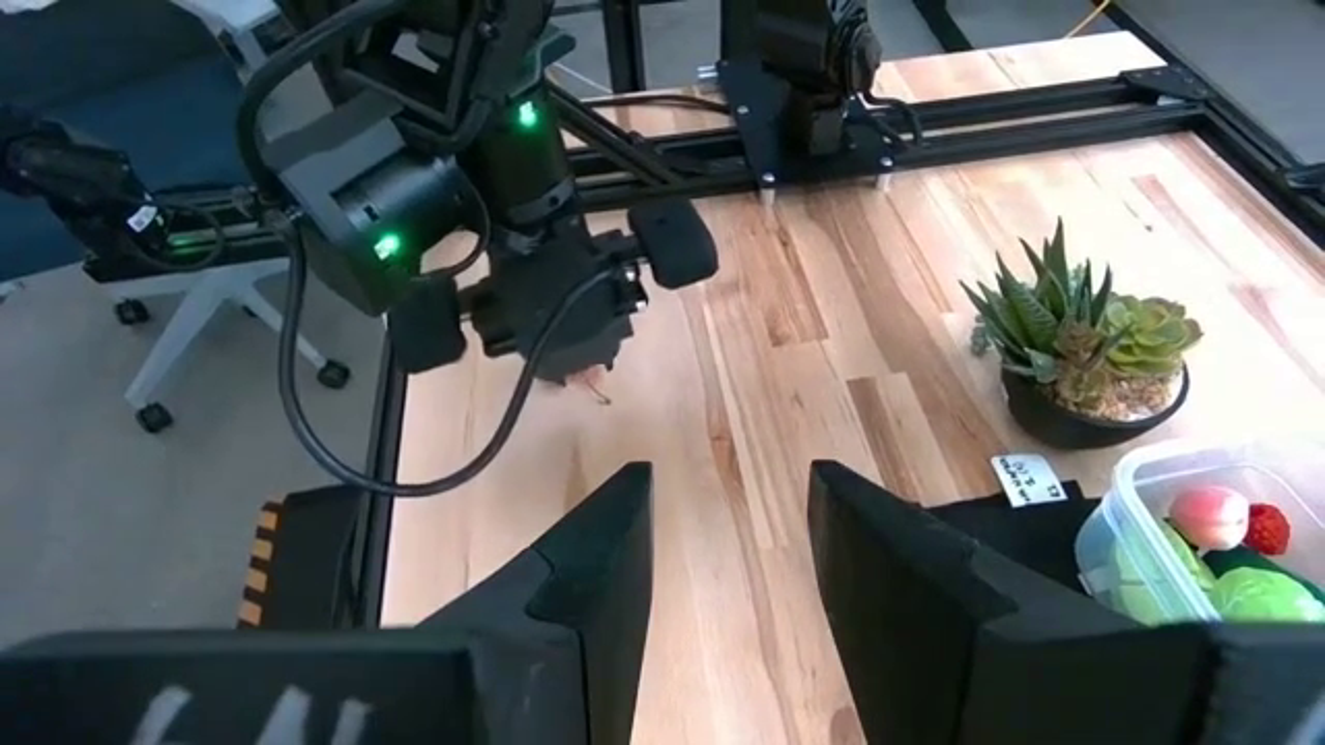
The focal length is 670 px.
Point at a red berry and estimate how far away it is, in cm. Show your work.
Location: (1268, 526)
Endpoints: (1263, 553), (1273, 505)
Apparent size = sqrt((1273 - 1263)^2 + (553 - 505)^2) = 49 px
Real size: about 2.6 cm
Distance = focal length * real size / apparent size = 670 * 2.6 / 49 = 35.6 cm
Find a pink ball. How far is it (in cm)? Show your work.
Location: (1208, 514)
Endpoints: (1210, 487), (1210, 549)
Apparent size = 549 - 487 = 62 px
Real size: about 3.2 cm
Distance = focal length * real size / apparent size = 670 * 3.2 / 62 = 34.6 cm
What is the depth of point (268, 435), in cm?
148.3
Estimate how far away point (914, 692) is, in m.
0.070
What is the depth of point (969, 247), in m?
0.555
